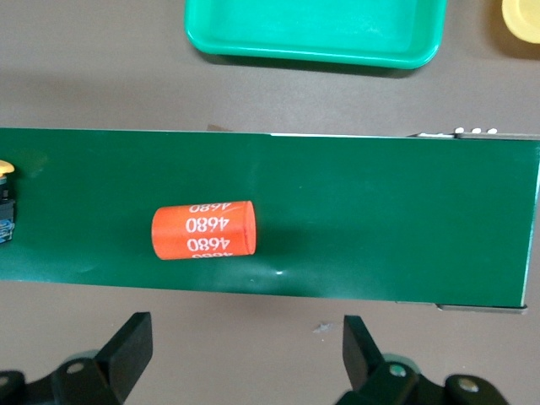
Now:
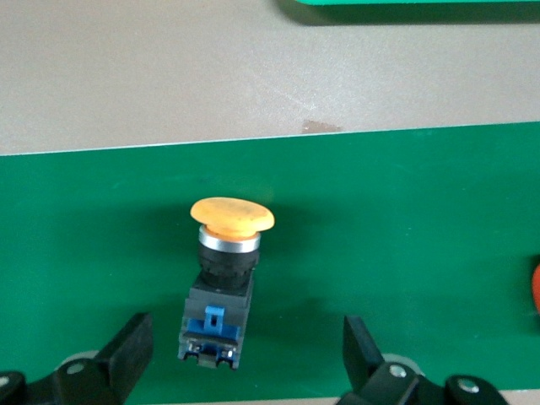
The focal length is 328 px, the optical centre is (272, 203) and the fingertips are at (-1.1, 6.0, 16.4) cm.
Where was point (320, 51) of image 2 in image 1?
[220, 80]
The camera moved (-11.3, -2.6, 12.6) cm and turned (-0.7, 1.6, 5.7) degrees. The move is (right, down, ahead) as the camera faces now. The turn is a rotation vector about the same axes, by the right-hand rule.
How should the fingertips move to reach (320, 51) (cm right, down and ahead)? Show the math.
Same point in image 1: (220, 80)
Lens distortion: small
With the camera's turn undone = (220, 80) rotated by (0.7, -1.6, -5.7) degrees = (198, 81)
Shift in x = 198 − 320 = -122 px
Pixels from centre = 198 − 272 = -74 px
Depth = (focal length × move right − pixels from centre × move ahead) / shift = (328 × (-11.3) − (-74) × 12.6) / (-122) = (-3706.4 − (-932.4)) / (-122) = -2774 / (-122) = 22.7 cm
Right of the camera = (x − centre x) × depth / focal length = (320 − 272) × 22.7 / 328 = 3.3 cm
Down from the camera = (y − centre y) × depth / focal length = (51 − 203) × 22.7 / 328 = -10.5 cm
From the fingertips = (right, down, depth) − fingertips = (3.3, -10.5, 22.7) − (-1.1, 6.0, 16.4) = (4.4, -16.5, 6.3) cm
Between the fingers? no
